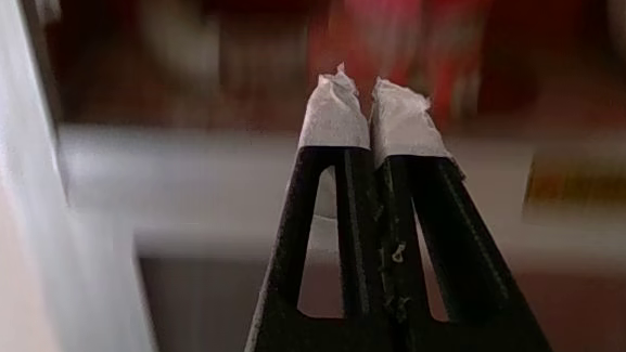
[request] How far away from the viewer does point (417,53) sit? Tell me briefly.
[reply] Close to 0.400 m.
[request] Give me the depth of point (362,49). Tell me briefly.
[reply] Approximately 0.413 m.
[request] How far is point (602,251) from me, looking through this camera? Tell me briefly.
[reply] It's about 0.412 m away.
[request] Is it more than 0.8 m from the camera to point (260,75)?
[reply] No.
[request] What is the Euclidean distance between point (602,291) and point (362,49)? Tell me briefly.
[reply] 0.206 m or so.
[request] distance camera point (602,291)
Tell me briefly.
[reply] Roughly 0.436 m from the viewpoint.
